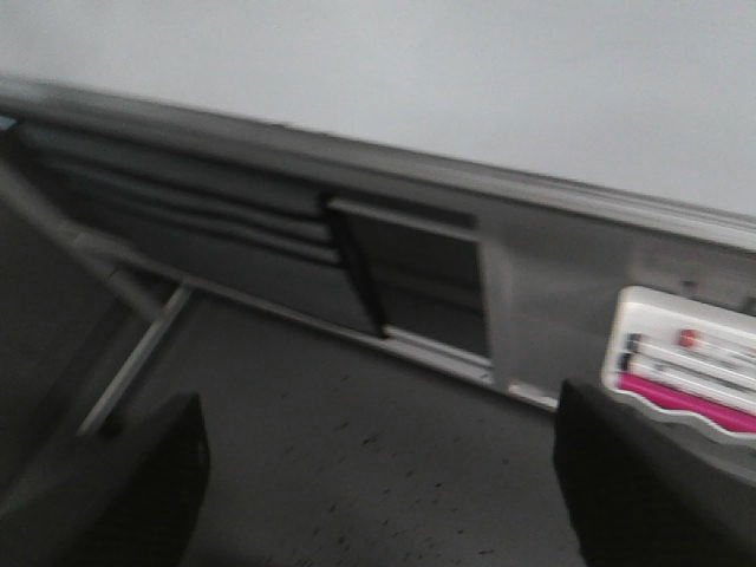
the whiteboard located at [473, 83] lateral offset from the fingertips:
5.3 centimeters to the right
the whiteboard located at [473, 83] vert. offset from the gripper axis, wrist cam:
5.5 centimeters up
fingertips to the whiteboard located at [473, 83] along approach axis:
24.0 centimeters
